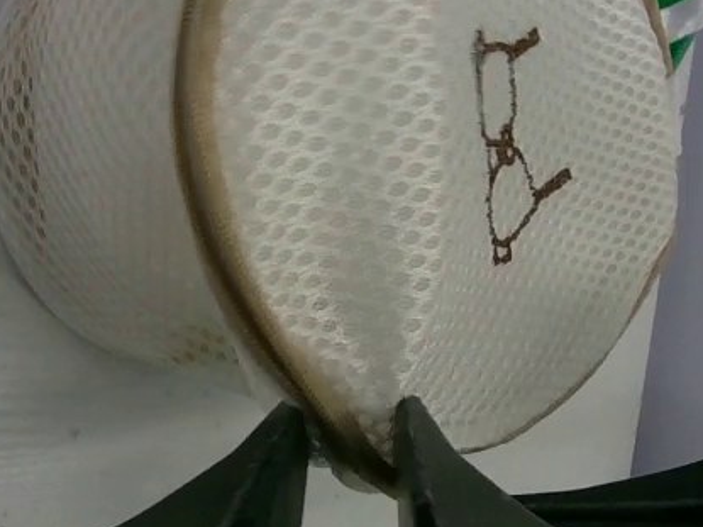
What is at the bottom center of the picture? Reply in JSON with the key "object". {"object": "black gripper fingers"}
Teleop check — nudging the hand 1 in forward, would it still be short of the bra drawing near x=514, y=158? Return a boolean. True
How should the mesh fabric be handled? Grip gently and avoid snagging it.
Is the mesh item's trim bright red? No, the trim on the mesh item is tan-brown.
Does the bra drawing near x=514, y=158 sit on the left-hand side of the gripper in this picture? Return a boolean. False
